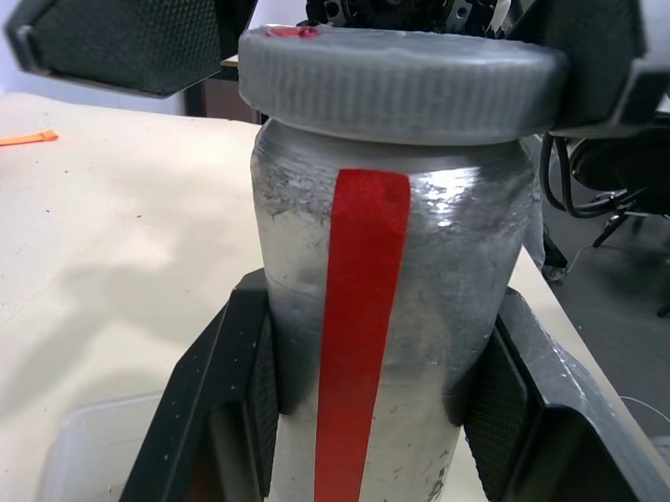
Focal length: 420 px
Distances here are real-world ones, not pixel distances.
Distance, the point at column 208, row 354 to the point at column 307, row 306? 0.7 in
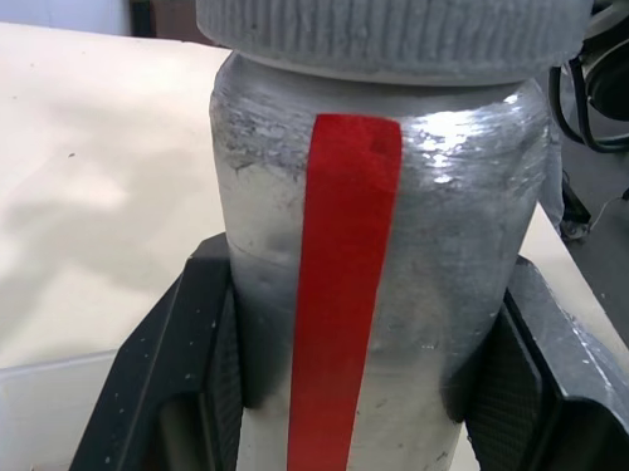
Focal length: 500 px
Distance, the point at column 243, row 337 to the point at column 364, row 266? 1.0 in
